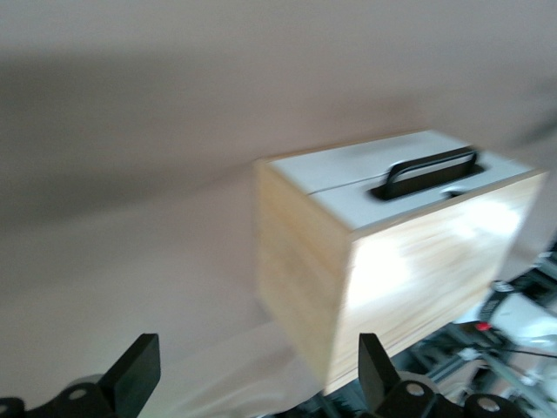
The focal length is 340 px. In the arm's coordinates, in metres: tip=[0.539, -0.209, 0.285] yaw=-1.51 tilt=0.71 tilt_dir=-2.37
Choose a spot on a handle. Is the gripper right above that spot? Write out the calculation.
Handle: at (431, 170)
Going straight down, the gripper lands at: (141, 141)
Gap right in the image ≈ 0.303 m
Gap up in the image ≈ -0.051 m
Image right, in the arm's axes = (cos(yaw), sin(yaw)) = (cos(-1.51), sin(-1.51)) = (0.061, -0.998)
Image up, in the arm's axes = (-sin(yaw), cos(yaw)) = (0.998, 0.061)
Move = gap right × image right + gap up × image up = 0.303 × (0.061, -0.998) + (-0.051) × (0.998, 0.061) = (-0.032, -0.306) m
Goal = tip + move = (0.539, -0.209) + (-0.032, -0.306) = (0.507, -0.515) m
Distance to move = √((-0.032)² + (-0.306)²) = 0.308 m
Lined up (within 0.02 m)? 0.308 ≥ 0.02, so no
